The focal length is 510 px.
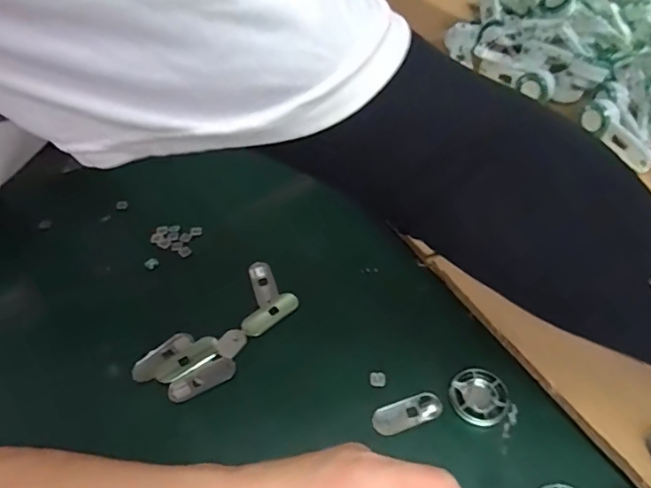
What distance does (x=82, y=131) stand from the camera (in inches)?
8.40

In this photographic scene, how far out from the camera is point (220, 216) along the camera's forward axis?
494 millimetres

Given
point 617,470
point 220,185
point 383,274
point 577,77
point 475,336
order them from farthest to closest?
point 577,77 > point 220,185 > point 383,274 > point 475,336 > point 617,470

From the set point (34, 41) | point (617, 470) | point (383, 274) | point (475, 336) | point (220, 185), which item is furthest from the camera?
point (220, 185)

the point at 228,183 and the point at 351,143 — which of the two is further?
the point at 228,183

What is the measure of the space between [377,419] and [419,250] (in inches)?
5.66

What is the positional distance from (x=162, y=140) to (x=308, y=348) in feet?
0.788

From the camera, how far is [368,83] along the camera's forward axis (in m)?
0.196

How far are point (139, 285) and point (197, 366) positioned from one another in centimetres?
10.1

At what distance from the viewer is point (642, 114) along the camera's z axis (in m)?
0.533

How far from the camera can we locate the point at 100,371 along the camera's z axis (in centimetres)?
39.3

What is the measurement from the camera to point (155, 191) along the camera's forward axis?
0.504m

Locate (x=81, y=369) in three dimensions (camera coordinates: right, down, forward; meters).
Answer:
(-0.188, 0.096, 0.395)

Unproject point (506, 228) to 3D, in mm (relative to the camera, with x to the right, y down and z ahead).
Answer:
(89, -8, 249)

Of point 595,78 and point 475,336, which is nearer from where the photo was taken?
point 475,336

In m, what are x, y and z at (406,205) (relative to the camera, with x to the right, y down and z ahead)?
(0.039, -0.019, 0.241)

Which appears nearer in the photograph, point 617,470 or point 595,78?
point 617,470

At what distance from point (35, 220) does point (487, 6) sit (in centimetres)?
60.2

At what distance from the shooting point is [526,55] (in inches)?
23.54

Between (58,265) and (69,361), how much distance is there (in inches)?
4.09

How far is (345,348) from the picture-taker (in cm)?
40.8

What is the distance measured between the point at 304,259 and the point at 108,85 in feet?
0.933

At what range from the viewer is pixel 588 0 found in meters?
0.626
